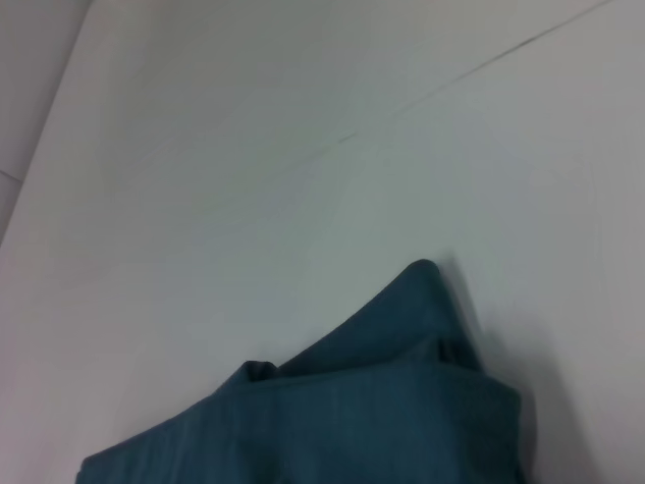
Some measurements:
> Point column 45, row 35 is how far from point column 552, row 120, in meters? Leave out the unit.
0.884
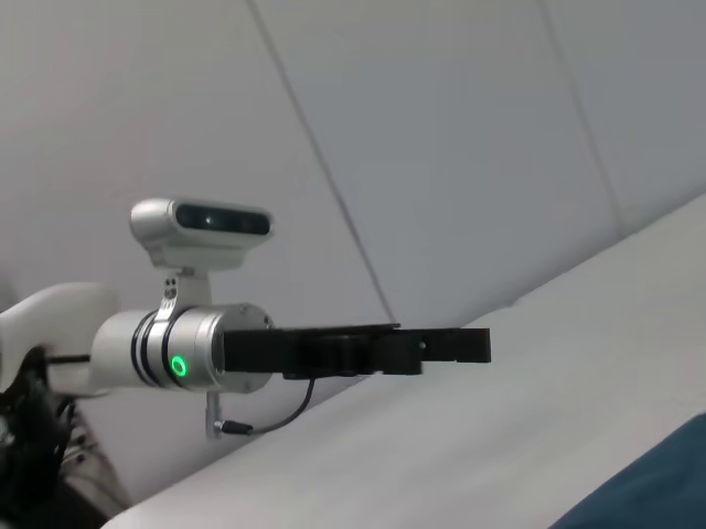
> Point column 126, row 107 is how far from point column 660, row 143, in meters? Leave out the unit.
0.746
